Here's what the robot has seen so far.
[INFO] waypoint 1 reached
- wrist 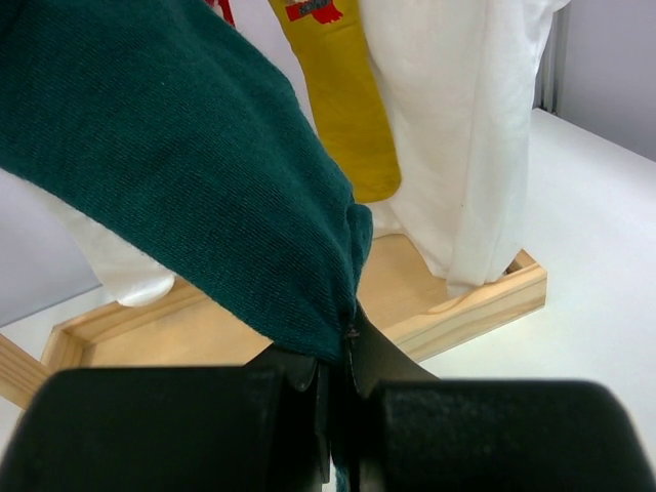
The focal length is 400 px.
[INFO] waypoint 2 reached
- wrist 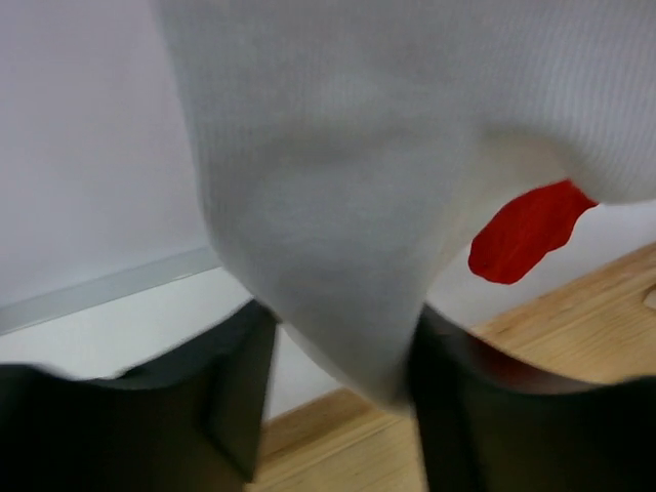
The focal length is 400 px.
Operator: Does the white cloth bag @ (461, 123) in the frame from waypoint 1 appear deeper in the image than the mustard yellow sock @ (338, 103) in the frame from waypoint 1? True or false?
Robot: False.
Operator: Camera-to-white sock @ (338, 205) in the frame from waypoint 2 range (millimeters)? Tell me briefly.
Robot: About 108 mm.
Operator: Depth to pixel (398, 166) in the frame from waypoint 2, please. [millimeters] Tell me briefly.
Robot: Somewhere near 106 mm.
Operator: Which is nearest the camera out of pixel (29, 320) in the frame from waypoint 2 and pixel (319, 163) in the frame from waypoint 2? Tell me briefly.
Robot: Pixel (319, 163) in the frame from waypoint 2, I think.
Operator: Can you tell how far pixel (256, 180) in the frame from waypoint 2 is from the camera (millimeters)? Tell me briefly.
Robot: Depth: 109 mm.
